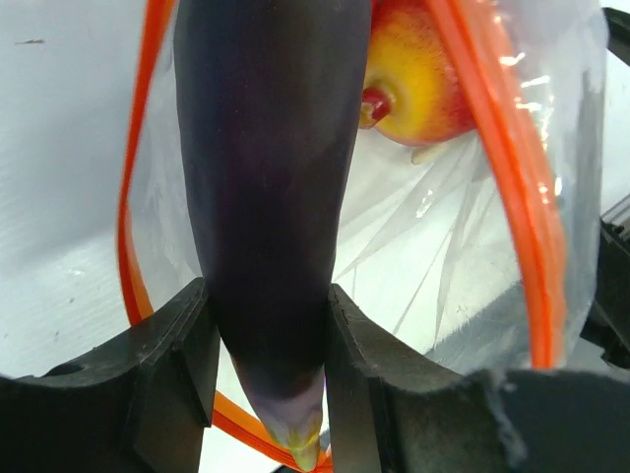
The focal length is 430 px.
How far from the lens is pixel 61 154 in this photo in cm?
15.6

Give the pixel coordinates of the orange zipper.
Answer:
[492,118]

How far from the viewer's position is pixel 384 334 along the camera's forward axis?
96mm

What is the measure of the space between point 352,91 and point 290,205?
31 mm

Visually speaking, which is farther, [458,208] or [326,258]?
[458,208]

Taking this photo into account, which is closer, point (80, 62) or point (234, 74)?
point (234, 74)

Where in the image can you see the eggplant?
[266,148]

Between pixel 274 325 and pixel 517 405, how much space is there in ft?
0.310

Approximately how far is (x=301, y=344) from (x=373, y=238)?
0.157 meters

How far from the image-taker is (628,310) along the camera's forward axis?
0.569ft

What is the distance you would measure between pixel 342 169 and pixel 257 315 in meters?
0.047

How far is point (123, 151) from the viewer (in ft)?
0.554

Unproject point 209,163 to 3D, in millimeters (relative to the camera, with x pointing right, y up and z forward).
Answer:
(-26, 18, 104)

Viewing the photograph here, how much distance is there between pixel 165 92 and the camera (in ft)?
0.560

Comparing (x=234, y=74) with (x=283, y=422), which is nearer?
(x=234, y=74)

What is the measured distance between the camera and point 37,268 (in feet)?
0.544

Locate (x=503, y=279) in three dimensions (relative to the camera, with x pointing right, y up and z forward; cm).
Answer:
(17.1, -3.9, 40.0)

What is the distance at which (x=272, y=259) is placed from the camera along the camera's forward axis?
0.369ft

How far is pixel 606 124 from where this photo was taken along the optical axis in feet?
1.298
